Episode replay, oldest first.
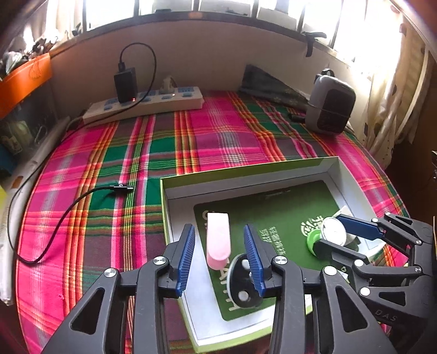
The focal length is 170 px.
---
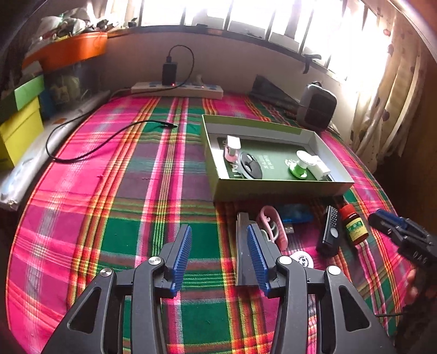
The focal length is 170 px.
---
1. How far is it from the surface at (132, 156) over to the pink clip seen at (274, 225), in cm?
19.7 centimeters
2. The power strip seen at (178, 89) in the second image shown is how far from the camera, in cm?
38.2 centimeters
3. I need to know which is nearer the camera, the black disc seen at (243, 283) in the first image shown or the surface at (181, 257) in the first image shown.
The surface at (181, 257) in the first image shown
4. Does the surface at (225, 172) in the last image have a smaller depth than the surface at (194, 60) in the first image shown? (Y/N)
Y
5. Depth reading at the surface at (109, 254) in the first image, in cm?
12.7 centimeters
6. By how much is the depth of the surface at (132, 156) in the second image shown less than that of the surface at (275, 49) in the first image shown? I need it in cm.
10.0 centimeters
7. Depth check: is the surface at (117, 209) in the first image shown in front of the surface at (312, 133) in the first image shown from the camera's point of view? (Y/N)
Y
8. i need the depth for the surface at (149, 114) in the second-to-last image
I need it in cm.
28.7 centimeters
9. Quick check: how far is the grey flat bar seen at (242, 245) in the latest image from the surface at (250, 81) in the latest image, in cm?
53.5 centimeters
